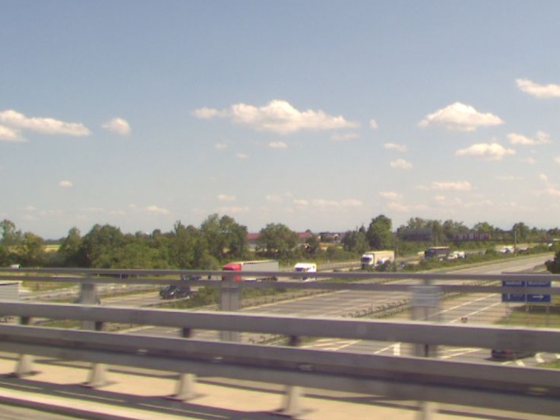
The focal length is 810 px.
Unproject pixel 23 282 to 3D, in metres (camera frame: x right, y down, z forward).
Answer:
(-3.50, 0.97, 11.29)

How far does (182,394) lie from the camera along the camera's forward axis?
777cm

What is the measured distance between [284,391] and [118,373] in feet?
7.62

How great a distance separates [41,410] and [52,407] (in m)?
0.14

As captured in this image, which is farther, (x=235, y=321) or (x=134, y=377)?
(x=134, y=377)

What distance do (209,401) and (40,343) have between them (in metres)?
2.31

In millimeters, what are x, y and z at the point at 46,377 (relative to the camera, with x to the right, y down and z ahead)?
(-2624, 1818, 9232)

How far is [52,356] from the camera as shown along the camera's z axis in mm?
8624

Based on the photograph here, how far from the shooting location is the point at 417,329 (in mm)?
6145

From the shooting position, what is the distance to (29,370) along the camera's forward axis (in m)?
9.53

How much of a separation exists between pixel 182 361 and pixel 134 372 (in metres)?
1.99

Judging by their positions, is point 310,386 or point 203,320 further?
point 203,320

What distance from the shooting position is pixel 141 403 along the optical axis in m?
7.67

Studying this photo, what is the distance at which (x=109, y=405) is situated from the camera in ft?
25.1

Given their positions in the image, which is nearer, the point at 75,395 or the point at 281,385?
the point at 281,385

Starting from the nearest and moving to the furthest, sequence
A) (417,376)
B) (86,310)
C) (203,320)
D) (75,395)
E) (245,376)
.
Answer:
(417,376)
(245,376)
(203,320)
(75,395)
(86,310)

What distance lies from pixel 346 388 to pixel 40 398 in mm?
3540

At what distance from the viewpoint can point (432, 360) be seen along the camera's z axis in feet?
19.0

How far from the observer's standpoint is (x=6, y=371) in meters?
9.81

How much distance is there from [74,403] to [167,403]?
0.91 meters

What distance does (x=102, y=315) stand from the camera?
336 inches

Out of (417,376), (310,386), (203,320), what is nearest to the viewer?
(417,376)

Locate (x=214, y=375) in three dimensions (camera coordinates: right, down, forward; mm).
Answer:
(-580, 1412, 7154)
